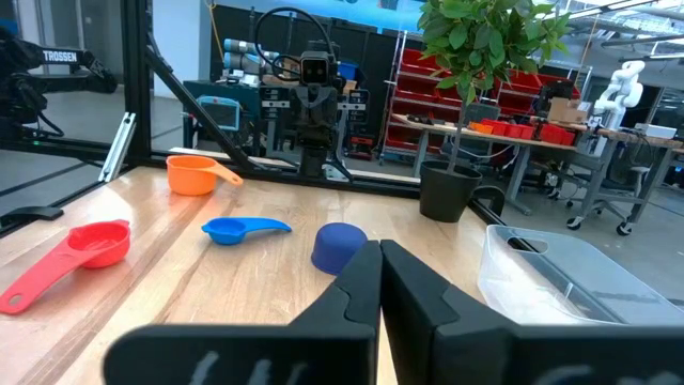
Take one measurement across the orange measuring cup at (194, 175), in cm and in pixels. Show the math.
Real size ≈ 11.2 cm
Edge pixels: (168, 175), (237, 175)
Apparent size = 237 − 168 = 69 px
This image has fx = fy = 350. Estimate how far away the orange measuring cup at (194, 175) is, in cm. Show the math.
Distance = focal length × real size ÷ apparent size = 350 × 11.2 ÷ 69 = 56.8 cm
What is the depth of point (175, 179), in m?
0.575
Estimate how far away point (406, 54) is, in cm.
385.1
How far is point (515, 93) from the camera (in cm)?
412.5
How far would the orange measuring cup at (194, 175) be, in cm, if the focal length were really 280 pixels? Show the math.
Distance = focal length × real size ÷ apparent size = 280 × 11.2 ÷ 69 = 45.4 cm
